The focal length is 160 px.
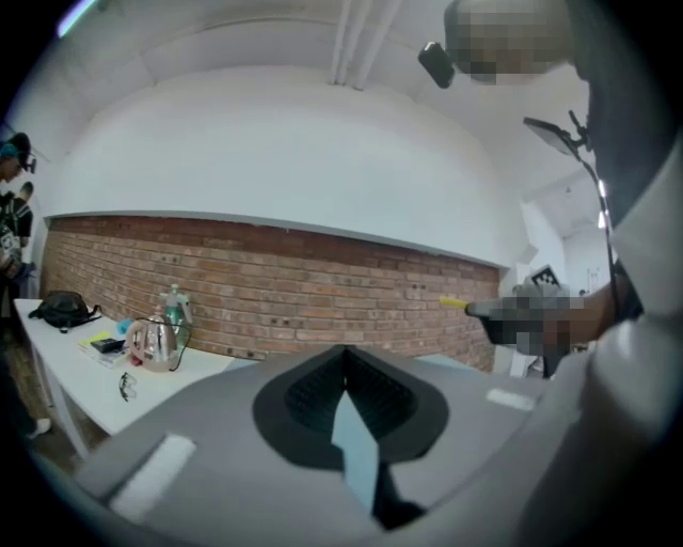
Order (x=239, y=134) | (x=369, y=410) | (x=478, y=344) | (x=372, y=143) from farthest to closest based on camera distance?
(x=478, y=344) > (x=372, y=143) > (x=239, y=134) > (x=369, y=410)

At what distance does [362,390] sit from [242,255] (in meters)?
0.800

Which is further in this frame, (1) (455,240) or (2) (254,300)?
(1) (455,240)

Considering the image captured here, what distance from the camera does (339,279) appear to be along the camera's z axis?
81.0cm

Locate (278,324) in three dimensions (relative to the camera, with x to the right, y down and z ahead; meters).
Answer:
(-0.300, 0.260, 0.704)

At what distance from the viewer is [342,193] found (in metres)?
0.727

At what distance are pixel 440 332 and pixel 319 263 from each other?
2.914 ft

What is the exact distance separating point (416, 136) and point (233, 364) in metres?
1.802

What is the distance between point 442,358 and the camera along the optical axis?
808mm

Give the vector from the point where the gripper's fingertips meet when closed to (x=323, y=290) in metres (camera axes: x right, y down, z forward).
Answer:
(-0.099, 0.052, 0.672)

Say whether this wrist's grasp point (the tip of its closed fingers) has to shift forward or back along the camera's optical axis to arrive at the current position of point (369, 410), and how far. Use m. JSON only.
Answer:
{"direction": "back", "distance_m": 0.033}

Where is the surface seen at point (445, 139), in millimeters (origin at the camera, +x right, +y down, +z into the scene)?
(923, -1157, 1076)

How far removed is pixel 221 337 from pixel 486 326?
0.956 m

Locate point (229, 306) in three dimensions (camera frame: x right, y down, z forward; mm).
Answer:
(-524, 176, 658)

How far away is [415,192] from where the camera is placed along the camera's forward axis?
0.848 meters

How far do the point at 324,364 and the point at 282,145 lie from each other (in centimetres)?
96.0

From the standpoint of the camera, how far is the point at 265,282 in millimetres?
717

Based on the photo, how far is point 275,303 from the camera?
0.716 meters

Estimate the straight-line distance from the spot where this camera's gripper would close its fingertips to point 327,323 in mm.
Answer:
691

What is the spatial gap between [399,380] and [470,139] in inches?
94.34

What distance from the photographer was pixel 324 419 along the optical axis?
3.02 inches

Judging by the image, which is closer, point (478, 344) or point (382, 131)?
point (382, 131)

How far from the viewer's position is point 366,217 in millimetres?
741

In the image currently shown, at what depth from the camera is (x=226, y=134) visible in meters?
0.620

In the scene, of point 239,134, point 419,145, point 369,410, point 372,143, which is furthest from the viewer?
point 419,145

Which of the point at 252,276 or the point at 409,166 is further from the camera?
the point at 409,166

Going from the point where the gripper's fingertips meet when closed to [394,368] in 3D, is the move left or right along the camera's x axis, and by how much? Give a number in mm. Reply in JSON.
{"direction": "right", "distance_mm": 19}
